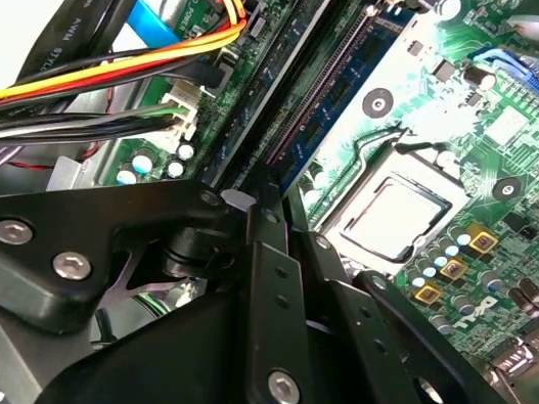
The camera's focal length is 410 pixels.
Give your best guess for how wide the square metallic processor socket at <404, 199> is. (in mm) 54 mm
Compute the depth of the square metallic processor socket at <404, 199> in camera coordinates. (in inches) 6.8 in or so.
